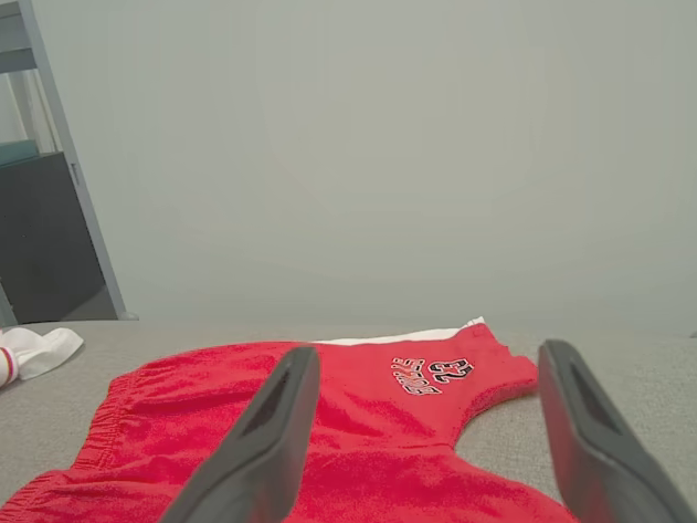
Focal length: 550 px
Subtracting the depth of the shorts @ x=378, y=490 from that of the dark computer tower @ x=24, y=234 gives 1348 millimeters.
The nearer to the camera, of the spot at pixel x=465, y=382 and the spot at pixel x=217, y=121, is the spot at pixel x=465, y=382.
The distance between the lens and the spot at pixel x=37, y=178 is 1690 millimeters.
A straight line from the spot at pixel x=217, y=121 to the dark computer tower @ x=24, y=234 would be 1071 millimeters long.
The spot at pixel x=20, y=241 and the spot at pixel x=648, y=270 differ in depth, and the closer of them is the spot at pixel x=648, y=270.
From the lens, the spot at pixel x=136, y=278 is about 975 millimeters away.
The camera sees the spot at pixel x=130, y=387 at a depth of 370 millimeters.
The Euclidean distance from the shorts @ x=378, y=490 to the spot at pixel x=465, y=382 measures 118 millimeters.
